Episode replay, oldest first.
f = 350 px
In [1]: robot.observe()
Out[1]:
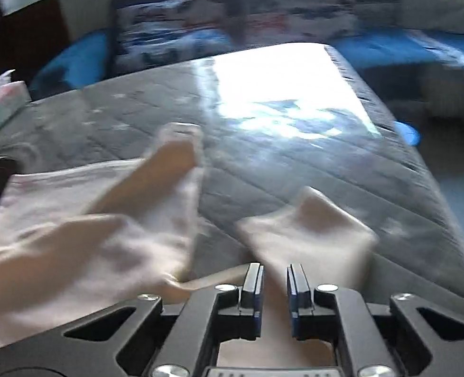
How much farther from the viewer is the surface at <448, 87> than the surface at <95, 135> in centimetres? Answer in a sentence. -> The additional distance from the camera to the surface at <448, 87>, beyond the surface at <95, 135>, is 84.4 centimetres.
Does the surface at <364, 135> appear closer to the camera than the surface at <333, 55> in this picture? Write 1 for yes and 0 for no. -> 1
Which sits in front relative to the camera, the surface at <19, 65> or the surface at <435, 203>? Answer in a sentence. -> Between the surface at <435, 203> and the surface at <19, 65>, the nearer to the camera turns out to be the surface at <435, 203>.
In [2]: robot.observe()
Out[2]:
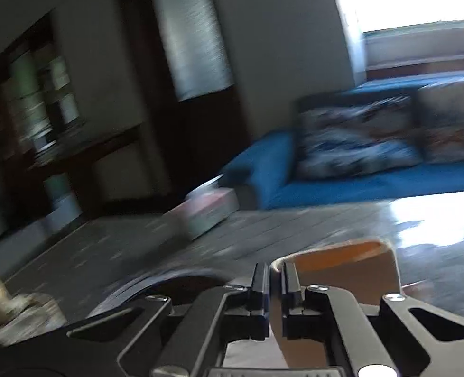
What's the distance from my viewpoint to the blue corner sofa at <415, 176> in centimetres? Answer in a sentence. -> The camera is separated from the blue corner sofa at <415, 176> by 145.3 centimetres.
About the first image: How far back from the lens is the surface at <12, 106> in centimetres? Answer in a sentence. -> The surface at <12, 106> has a depth from the camera of 64.2 centimetres.
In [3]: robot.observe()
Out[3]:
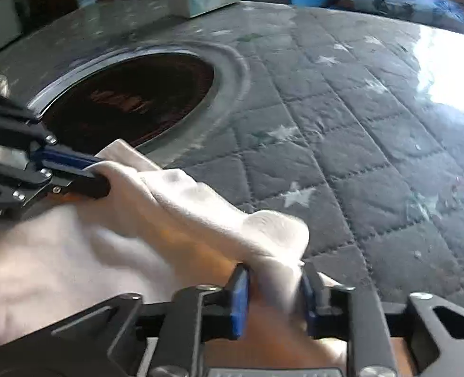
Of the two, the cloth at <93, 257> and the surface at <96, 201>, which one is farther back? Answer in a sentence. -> When the cloth at <93, 257> and the surface at <96, 201> are compared by camera distance, the farther is the surface at <96, 201>.
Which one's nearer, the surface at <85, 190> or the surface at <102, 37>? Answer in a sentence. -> In the comparison between the surface at <85, 190> and the surface at <102, 37>, the closer to the camera is the surface at <85, 190>.
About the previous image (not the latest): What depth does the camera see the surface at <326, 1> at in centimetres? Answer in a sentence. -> The surface at <326, 1> has a depth from the camera of 184.2 centimetres.
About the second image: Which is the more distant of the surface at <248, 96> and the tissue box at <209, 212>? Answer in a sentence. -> Of the surface at <248, 96> and the tissue box at <209, 212>, the more distant from the viewpoint is the surface at <248, 96>.
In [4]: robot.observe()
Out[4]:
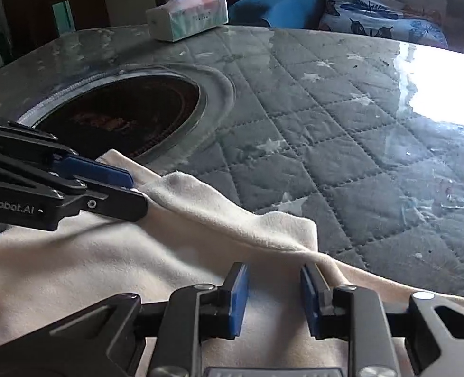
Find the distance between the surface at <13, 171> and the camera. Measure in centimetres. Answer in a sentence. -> The z-distance from the camera to the surface at <13, 171> is 16.2 centimetres.
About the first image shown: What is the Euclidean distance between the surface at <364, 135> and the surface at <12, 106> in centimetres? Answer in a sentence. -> Taking depth into account, the surface at <364, 135> and the surface at <12, 106> are 69.3 centimetres apart.
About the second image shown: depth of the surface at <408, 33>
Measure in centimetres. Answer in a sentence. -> The image puts the surface at <408, 33> at a depth of 216.2 centimetres.
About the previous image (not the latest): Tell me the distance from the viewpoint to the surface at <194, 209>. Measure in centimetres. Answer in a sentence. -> From where the picture was taken, the surface at <194, 209> is about 17.7 centimetres away.
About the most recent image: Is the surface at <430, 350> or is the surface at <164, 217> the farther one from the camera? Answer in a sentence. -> Of the two, the surface at <430, 350> and the surface at <164, 217>, the farther is the surface at <164, 217>.
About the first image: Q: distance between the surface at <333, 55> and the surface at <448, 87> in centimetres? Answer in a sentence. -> Going straight from the surface at <333, 55> to the surface at <448, 87> covers 111.5 centimetres.
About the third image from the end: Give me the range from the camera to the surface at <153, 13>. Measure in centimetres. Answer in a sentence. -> Measured from the camera, the surface at <153, 13> is 263.3 centimetres away.
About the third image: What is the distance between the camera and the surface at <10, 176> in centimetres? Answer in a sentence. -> Along the camera's viewing axis, the surface at <10, 176> is 18.5 centimetres out.
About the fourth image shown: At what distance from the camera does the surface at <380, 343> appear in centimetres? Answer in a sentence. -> The distance between the lens and the surface at <380, 343> is 6.3 centimetres.
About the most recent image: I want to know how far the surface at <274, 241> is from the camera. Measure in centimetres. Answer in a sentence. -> The surface at <274, 241> has a depth from the camera of 15.5 centimetres.
